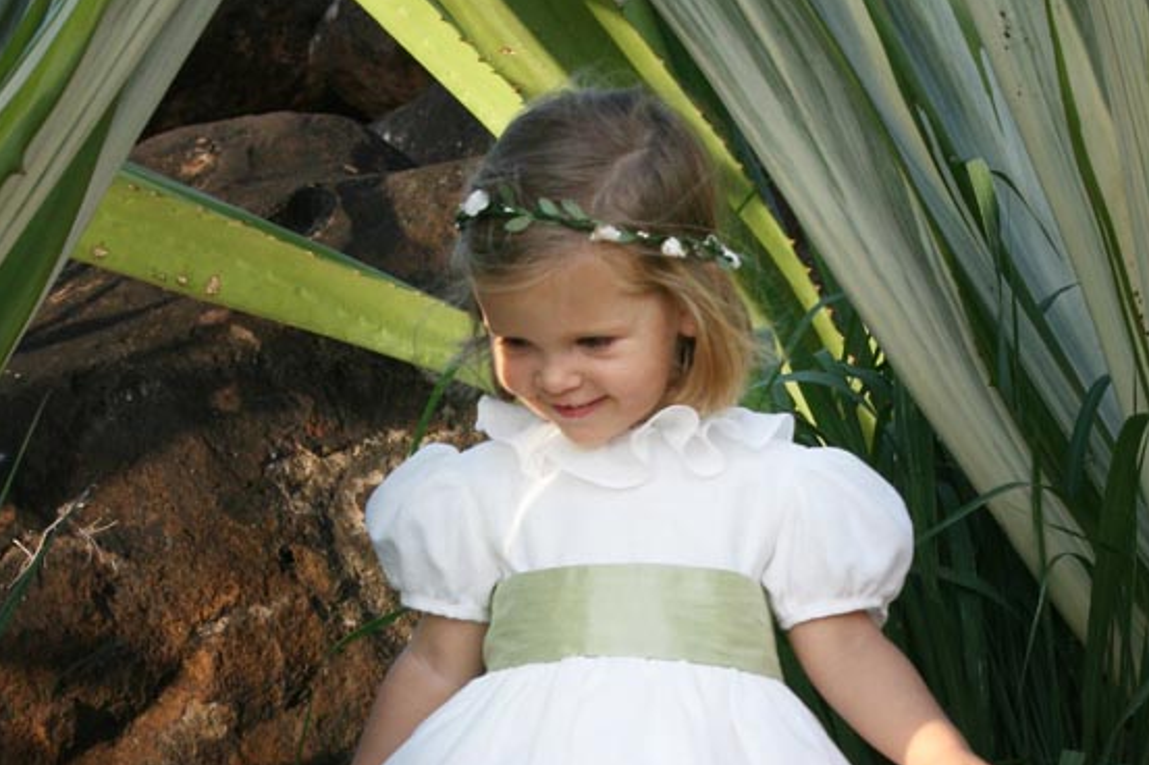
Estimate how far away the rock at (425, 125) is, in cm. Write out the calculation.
Edges: (416, 95), (479, 156)
True size ≈ 8.9 cm
Size in the image = √((479 − 416)² + (156 − 95)²) = 88 px
Focal length ≈ 4040 px
Depth = focal length × true size / size in the image = 4040 × 8.9 / 88 = 408.6 cm
